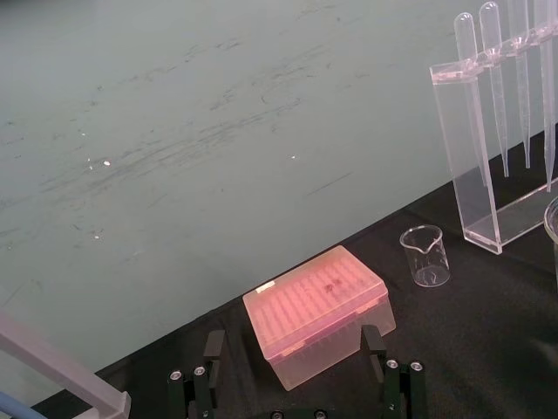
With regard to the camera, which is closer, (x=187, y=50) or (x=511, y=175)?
(x=511, y=175)

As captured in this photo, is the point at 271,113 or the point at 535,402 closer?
the point at 535,402

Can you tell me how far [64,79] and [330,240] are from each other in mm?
554

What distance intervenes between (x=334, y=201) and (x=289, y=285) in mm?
395

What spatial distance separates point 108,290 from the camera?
2.101 ft

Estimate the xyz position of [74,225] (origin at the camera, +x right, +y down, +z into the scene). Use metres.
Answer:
(-0.354, 0.027, 0.586)

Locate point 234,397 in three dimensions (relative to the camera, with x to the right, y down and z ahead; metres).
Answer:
(-0.044, 0.173, 0.316)

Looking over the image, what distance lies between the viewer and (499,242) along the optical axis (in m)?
0.322

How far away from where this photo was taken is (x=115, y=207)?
596 millimetres

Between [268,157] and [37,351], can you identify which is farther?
[268,157]

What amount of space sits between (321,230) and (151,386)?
44.5 cm

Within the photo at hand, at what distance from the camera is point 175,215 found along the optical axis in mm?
632

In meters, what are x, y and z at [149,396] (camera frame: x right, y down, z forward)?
(-0.144, 0.204, 0.374)

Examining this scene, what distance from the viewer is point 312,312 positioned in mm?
297

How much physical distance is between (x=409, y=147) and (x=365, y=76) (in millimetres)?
183

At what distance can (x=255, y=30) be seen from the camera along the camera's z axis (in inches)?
22.93

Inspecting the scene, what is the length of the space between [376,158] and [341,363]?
510 millimetres

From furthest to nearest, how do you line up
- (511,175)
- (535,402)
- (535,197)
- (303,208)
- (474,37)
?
(303,208)
(511,175)
(535,197)
(474,37)
(535,402)

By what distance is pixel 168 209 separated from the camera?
62.5 centimetres

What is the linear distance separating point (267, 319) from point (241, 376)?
70mm

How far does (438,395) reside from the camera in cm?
23.5

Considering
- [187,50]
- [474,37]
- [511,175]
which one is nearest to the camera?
[474,37]

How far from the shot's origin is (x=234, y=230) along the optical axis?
0.677 m
